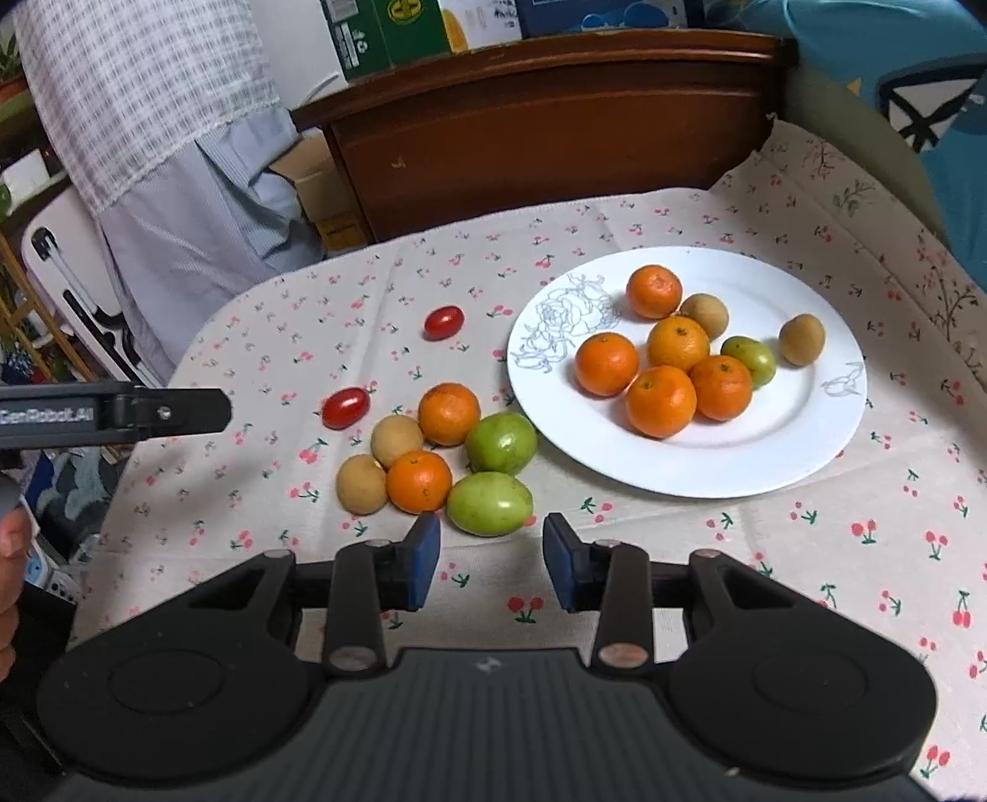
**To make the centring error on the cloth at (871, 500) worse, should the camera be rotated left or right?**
Left.

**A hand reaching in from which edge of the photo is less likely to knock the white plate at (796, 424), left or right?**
Left.

